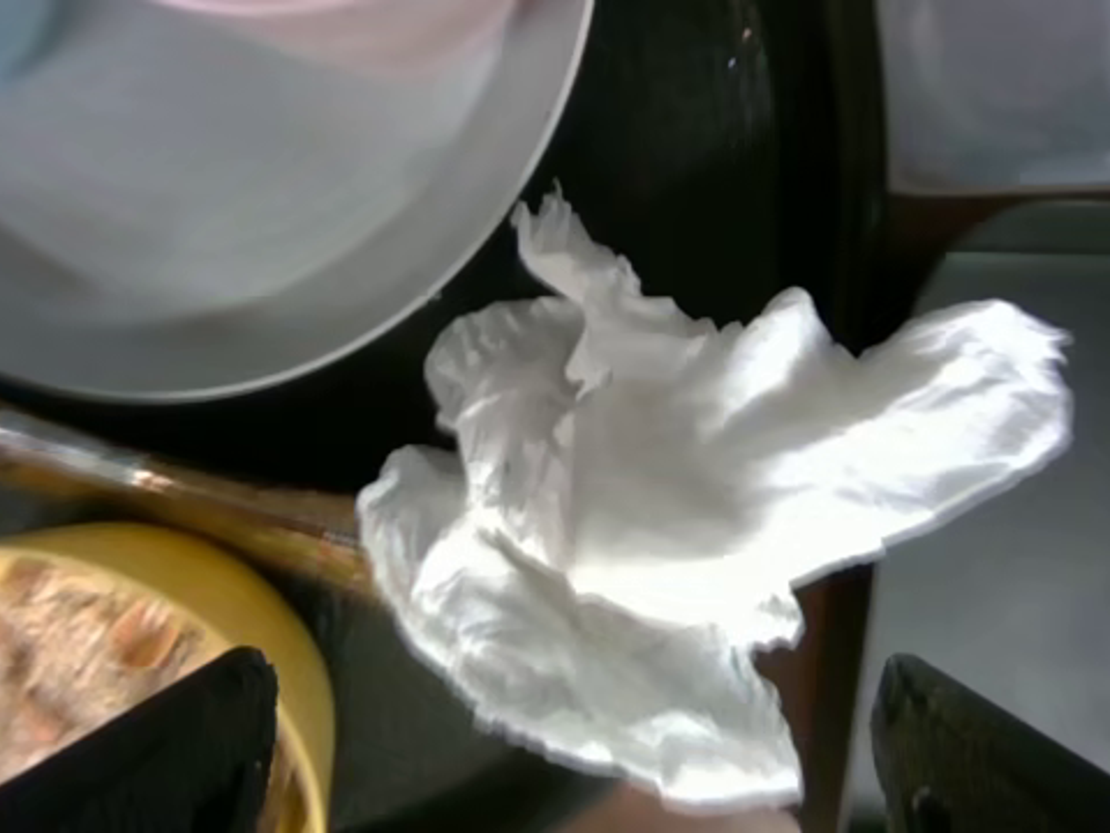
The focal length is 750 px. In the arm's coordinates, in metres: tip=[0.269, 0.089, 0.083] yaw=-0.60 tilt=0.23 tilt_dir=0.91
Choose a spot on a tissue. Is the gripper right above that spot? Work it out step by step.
Tissue: at (697, 461)
Going straight down, the gripper lands at: (566, 581)
Gap right in the picture ≈ 0.021 m
Gap up in the picture ≈ 0.021 m
Picture right, in the arm's axes = (cos(yaw), sin(yaw)) = (cos(-0.60), sin(-0.60)) = (0.825, -0.565)
Picture up, in the arm's axes = (-sin(yaw), cos(yaw)) = (0.565, 0.825)
Move = gap right × picture right + gap up × picture up = 0.021 × (0.825, -0.565) + 0.021 × (0.565, 0.825) = (0.029, 0.005) m
Goal = tip + move = (0.269, 0.089) + (0.029, 0.005) = (0.298, 0.094) m
Distance to move = √(0.029² + 0.005²) = 0.029 m
Lined up (within 0.02 m)? 0.029 ≥ 0.02, so no
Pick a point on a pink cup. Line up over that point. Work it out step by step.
Pink cup: at (394, 35)
Going straight down, the gripper lands at: (566, 581)
Gap right in the picture ≈ -0.037 m
Gap up in the picture ≈ 0.101 m
Picture right, in the arm's axes = (cos(yaw), sin(yaw)) = (cos(-0.60), sin(-0.60)) = (0.825, -0.565)
Picture up, in the arm's axes = (-sin(yaw), cos(yaw)) = (0.565, 0.825)
Move = gap right × picture right + gap up × picture up = -0.037 × (0.825, -0.565) + 0.101 × (0.565, 0.825) = (0.027, 0.104) m
Goal = tip + move = (0.269, 0.089) + (0.027, 0.104) = (0.296, 0.193) m
Distance to move = √(0.027² + 0.104²) = 0.107 m
Already lined up (within 0.02 m)? 0.107 ≥ 0.02, so no
